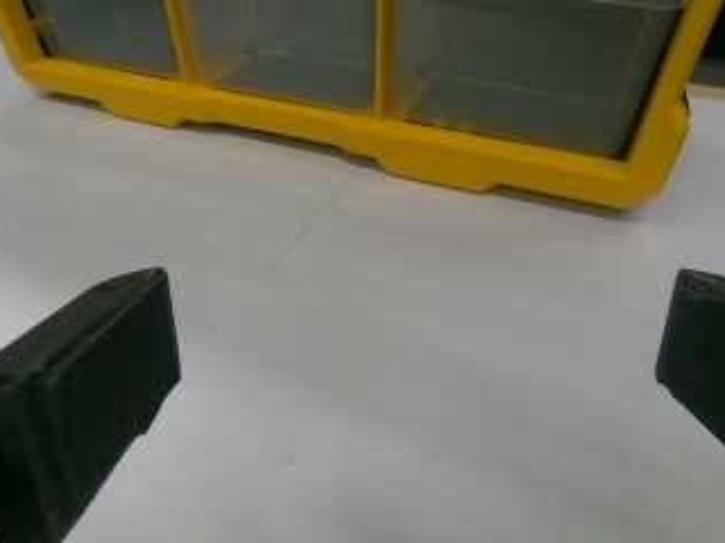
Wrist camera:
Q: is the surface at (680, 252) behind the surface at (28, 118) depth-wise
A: no
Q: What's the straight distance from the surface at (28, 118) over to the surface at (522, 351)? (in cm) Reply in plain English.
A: 33.2 centimetres or so.
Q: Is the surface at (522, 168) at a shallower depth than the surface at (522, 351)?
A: no
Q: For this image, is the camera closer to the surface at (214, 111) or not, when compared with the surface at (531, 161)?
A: no
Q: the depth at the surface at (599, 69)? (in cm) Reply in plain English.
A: The surface at (599, 69) sits about 20.1 centimetres away.
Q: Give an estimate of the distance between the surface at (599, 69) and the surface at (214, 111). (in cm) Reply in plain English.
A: Approximately 20.2 centimetres.
